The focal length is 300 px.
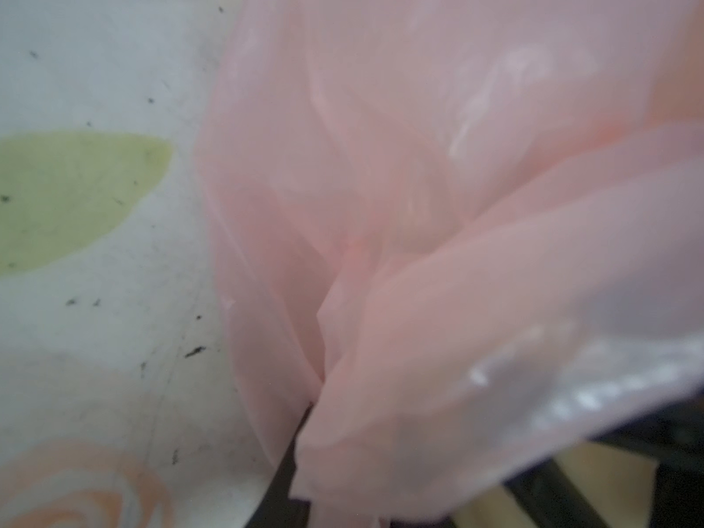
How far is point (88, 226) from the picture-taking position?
0.070 meters

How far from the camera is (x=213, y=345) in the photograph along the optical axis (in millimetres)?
86

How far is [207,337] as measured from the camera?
0.278ft

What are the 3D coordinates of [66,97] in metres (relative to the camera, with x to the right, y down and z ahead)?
(-0.065, -0.035, 0.066)

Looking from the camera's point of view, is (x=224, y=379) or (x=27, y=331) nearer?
(x=27, y=331)

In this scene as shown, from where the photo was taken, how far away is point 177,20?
7.3 centimetres

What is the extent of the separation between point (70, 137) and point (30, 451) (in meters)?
0.069

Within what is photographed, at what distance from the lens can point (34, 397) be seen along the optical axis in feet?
0.226

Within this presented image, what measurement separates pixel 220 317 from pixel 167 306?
0.013 m

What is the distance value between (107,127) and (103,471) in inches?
3.16

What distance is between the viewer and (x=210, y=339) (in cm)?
8.5

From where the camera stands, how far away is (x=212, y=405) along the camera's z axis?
0.286 ft

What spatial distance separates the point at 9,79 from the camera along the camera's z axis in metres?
0.061

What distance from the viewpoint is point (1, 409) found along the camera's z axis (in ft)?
0.218

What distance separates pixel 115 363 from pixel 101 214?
3.5 centimetres

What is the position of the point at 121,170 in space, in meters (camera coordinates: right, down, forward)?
(-0.056, -0.022, 0.072)

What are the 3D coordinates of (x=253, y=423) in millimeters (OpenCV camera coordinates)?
(-31, 46, 93)

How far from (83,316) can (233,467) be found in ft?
0.190
